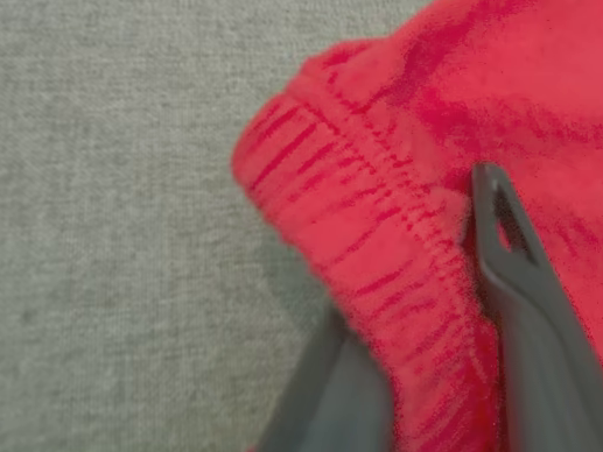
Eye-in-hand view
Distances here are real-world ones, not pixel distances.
Query: Pixel (488, 23) to pixel (204, 259), how far? Reply in plain English.
Result: Roughly 77 mm in a straight line.
Query: Depth of pixel (209, 220) from the viewer? Reply in plain English.
Result: The depth is 117 mm.
Query: Is pixel (309, 33) less than 80 mm from the camera?
Result: nope
Query: Estimate how far from the lens pixel (191, 47) is. Reply in plain English.
Result: Looks like 135 mm.
Query: Compute the depth of pixel (503, 56) in camera coordinates. Reply in plain English.
Result: Maybe 116 mm.
